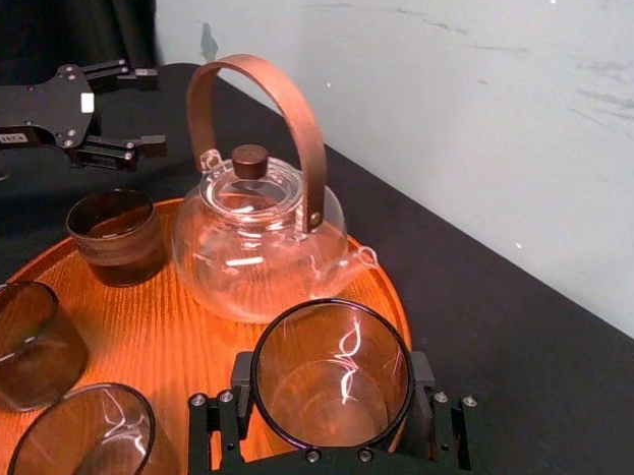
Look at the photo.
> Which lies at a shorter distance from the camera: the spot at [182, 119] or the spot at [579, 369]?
The spot at [579, 369].
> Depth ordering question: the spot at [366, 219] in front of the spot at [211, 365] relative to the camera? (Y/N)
N.
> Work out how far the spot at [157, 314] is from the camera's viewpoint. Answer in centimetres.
Approximately 33.0 centimeters.
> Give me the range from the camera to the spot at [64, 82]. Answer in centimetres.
Approximately 33.2 centimeters.
